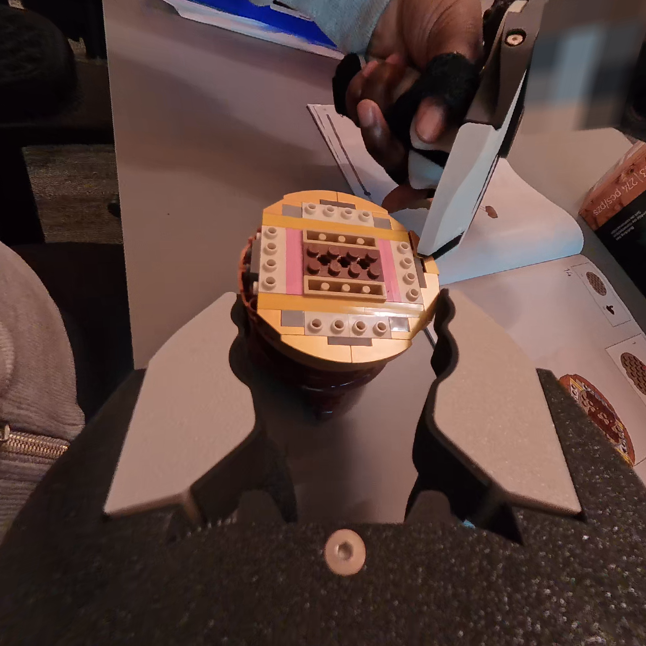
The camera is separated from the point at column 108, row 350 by 10 inches.
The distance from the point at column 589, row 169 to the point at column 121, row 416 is 18 inches.
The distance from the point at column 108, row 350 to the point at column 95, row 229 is 35 inches.
